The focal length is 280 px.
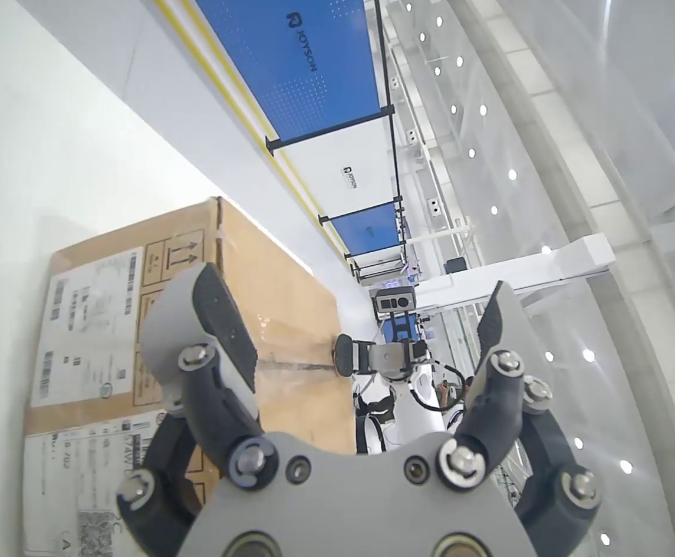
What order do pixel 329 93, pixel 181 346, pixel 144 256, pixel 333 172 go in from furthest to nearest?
pixel 333 172
pixel 329 93
pixel 144 256
pixel 181 346

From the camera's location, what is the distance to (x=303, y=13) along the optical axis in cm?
158.5

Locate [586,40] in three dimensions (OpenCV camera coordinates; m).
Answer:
(3.886, -3.764, 3.676)

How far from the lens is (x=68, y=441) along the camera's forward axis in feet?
0.584

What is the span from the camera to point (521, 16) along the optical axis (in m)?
4.649

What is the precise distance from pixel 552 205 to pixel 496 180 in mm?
1512

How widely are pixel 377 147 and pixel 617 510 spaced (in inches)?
296.02

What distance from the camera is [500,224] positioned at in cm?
616.3

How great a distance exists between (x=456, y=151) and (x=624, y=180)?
3683 mm

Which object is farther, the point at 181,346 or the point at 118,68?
the point at 118,68

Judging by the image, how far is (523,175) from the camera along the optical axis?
17.494 feet

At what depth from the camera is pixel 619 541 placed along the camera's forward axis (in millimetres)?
4236

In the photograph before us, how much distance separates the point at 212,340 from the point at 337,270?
428.4 centimetres

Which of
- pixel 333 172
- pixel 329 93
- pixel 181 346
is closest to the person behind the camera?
pixel 181 346

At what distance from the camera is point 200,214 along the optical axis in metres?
0.206

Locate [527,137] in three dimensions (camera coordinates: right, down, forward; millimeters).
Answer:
(3805, -2842, 5217)

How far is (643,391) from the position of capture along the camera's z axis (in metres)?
3.990

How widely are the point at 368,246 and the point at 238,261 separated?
15.004ft

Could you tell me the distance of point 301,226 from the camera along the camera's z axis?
3.170m

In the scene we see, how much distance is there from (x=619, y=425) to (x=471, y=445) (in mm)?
6951

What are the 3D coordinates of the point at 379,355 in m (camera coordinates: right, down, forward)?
(0.063, 0.116, 0.422)

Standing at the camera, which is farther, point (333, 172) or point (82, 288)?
point (333, 172)

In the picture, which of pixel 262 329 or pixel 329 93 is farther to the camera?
pixel 329 93
